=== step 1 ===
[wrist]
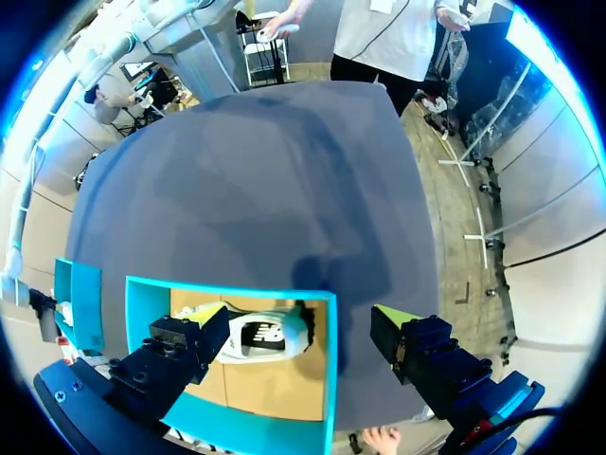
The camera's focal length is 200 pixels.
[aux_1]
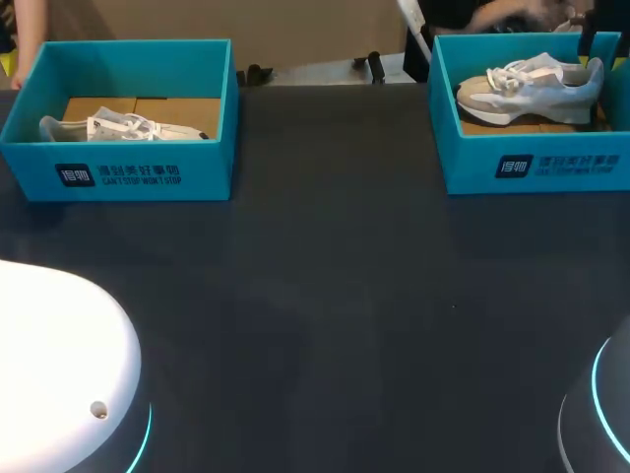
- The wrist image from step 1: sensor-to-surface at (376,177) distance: 41.9 cm
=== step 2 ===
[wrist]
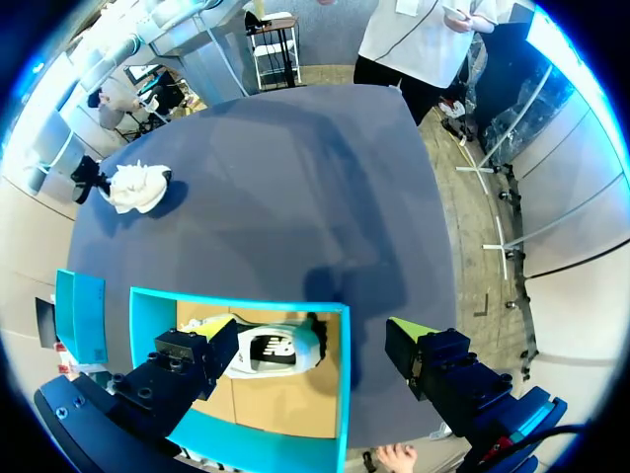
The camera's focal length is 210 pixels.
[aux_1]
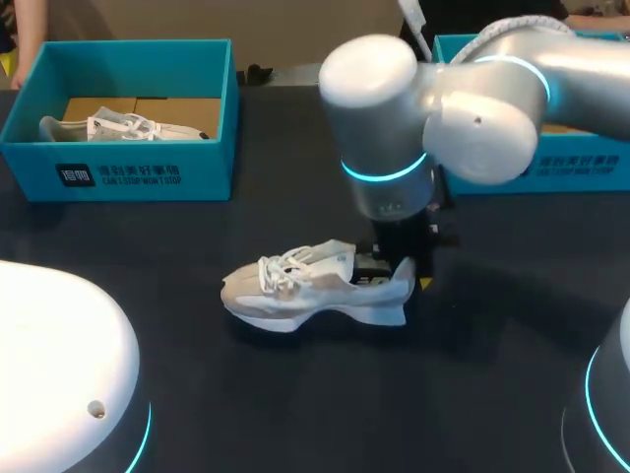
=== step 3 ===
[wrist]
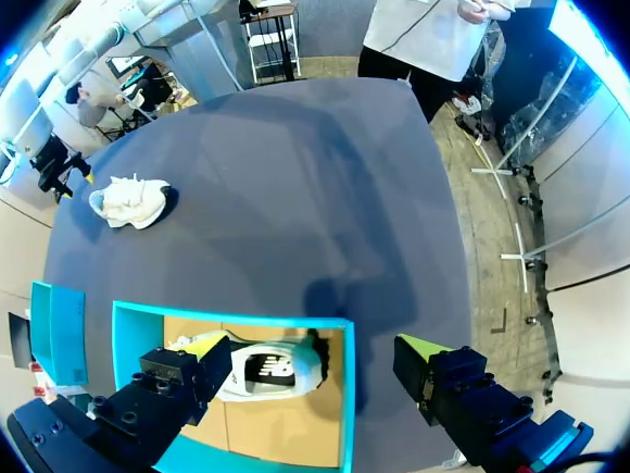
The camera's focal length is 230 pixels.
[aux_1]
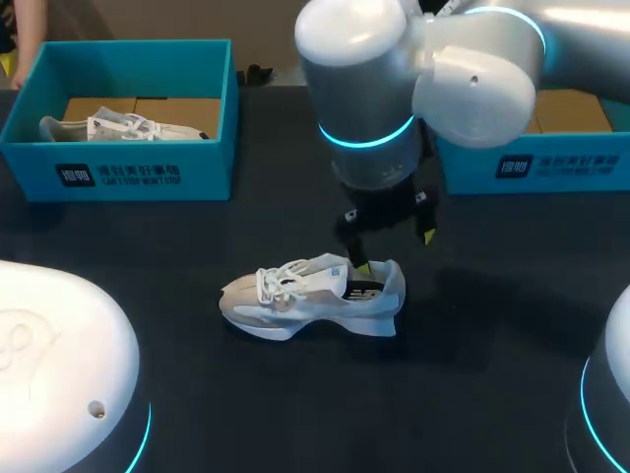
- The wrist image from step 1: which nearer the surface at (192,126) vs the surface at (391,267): the surface at (391,267)
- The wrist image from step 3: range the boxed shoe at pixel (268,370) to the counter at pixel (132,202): 46.1 cm
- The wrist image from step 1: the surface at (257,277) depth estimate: 38.4 cm
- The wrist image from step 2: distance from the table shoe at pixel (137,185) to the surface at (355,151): 52.9 cm
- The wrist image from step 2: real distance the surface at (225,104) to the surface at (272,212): 49.5 cm
